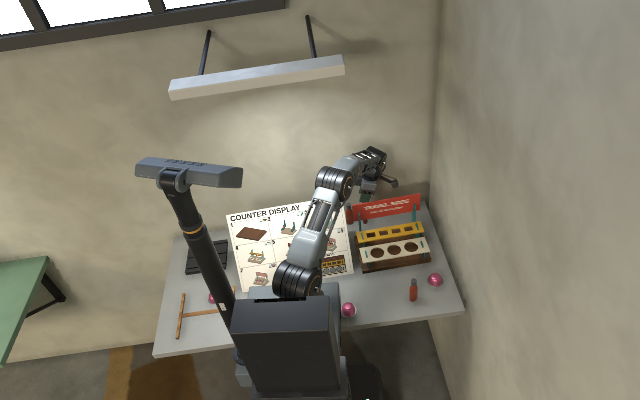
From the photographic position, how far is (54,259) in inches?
79.95

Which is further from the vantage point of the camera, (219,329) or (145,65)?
(219,329)

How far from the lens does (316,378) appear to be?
1.182 m

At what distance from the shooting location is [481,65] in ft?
3.845

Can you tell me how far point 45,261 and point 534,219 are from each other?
6.273 feet

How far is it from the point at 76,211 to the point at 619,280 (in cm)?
182.5

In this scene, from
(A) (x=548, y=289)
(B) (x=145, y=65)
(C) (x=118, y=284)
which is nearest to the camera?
(A) (x=548, y=289)

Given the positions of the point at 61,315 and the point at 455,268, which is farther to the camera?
the point at 61,315

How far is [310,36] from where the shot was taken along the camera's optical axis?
1295 mm

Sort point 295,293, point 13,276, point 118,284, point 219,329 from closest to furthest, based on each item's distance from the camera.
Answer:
point 295,293 → point 219,329 → point 13,276 → point 118,284

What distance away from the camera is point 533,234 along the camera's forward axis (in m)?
1.014

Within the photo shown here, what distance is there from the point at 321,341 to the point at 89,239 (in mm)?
1342

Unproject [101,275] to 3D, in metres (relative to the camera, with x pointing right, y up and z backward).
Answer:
(-0.995, -0.344, -2.129)

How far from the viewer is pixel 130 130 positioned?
64.07 inches

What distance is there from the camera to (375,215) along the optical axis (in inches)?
69.41

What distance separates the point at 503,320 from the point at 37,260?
1.846m

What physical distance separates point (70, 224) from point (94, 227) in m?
0.090

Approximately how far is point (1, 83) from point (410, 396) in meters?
2.034

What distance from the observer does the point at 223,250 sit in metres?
1.883

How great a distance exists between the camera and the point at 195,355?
2.450m

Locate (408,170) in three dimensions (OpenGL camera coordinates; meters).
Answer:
(0.353, 0.118, -1.867)

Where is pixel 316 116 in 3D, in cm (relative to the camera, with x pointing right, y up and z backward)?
(-1.2, 29.6, -165.7)
